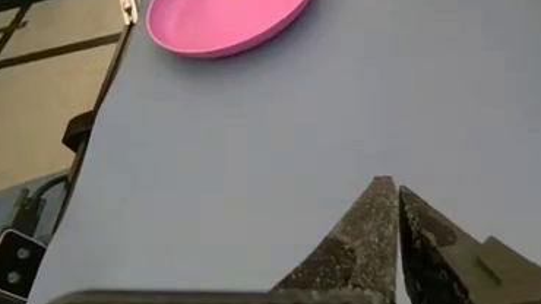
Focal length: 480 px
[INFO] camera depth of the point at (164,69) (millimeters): 501
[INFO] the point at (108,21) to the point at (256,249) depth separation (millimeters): 2032
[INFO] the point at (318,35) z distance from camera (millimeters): 447
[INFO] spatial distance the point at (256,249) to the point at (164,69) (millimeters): 240
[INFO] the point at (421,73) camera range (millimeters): 375
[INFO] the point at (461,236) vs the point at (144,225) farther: point at (144,225)
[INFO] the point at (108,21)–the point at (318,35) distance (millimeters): 2158
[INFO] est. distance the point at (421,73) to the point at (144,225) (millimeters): 253
